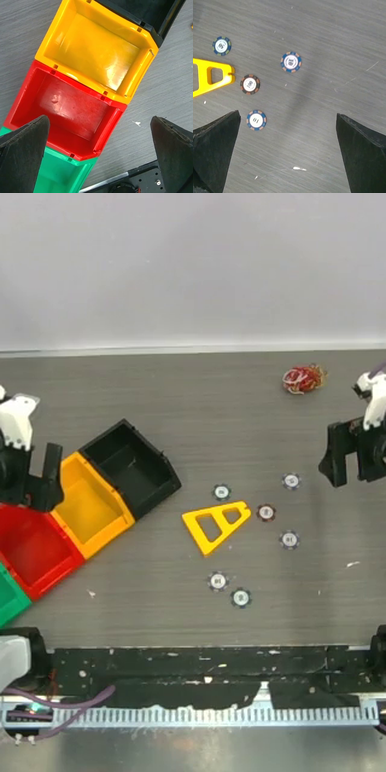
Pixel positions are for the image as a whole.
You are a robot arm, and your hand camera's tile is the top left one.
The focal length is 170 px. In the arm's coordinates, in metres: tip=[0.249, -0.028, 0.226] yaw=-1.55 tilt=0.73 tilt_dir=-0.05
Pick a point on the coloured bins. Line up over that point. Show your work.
Coloured bins: pixel (68, 104)
Going straight down, the gripper lands at: (97, 96)
Error right in the image ≈ -0.060 m
Error up in the image ≈ -0.027 m
Image right, in the arm's axes = (cos(yaw), sin(yaw)) = (cos(-1.55), sin(-1.55)) = (0.021, -1.000)
Image up, in the arm's axes = (-sin(yaw), cos(yaw)) = (1.000, 0.021)
Move = error right × image right + error up × image up = -0.060 × (0.021, -1.000) + (-0.027) × (1.000, 0.021) = (-0.028, 0.059) m
Goal = tip + move = (0.249, -0.028) + (-0.028, 0.059) = (0.221, 0.031) m
Length of the move = √((-0.028)² + 0.059²) = 0.065 m
Lined up before moving (within 0.02 m)? 0.065 ≥ 0.02, so no
